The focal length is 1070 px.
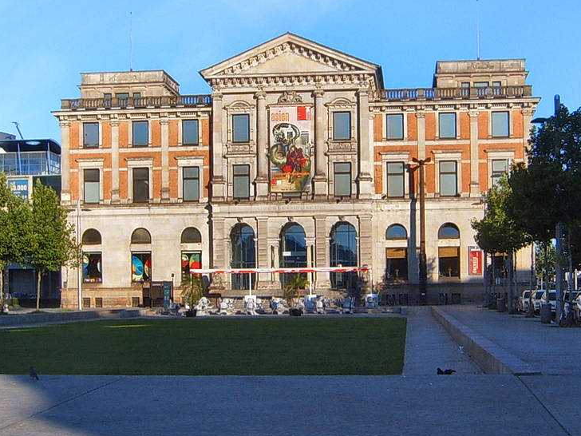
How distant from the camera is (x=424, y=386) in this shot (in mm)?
14929

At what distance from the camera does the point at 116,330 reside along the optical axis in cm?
3860

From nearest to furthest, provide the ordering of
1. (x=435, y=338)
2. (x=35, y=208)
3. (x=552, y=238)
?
(x=435, y=338) → (x=552, y=238) → (x=35, y=208)

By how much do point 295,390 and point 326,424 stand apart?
3201 millimetres

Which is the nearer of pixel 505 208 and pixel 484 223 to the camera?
pixel 505 208

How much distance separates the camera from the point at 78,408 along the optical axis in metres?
13.1

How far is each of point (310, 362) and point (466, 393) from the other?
7124mm

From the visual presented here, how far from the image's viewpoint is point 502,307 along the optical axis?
63755mm

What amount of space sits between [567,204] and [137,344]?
60.4ft

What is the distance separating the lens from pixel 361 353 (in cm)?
2372

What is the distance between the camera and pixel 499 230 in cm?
5861

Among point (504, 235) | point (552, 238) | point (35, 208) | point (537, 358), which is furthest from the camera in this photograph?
point (35, 208)

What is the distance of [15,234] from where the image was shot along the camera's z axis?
6462 centimetres

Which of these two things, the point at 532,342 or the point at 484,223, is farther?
the point at 484,223

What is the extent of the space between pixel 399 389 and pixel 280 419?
3.16 metres

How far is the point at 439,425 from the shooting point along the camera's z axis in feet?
37.3

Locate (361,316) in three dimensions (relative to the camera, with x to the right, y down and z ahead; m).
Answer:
(3.75, 5.22, 56.85)

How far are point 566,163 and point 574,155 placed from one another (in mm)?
435

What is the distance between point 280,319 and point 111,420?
40.2 meters

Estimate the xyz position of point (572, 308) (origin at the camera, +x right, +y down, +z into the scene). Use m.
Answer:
(10.02, 3.21, 38.05)

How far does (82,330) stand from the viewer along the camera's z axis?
3853 centimetres

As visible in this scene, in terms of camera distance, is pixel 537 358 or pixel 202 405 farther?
pixel 537 358

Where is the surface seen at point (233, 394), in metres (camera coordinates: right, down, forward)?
(-0.76, 2.36, 14.39)
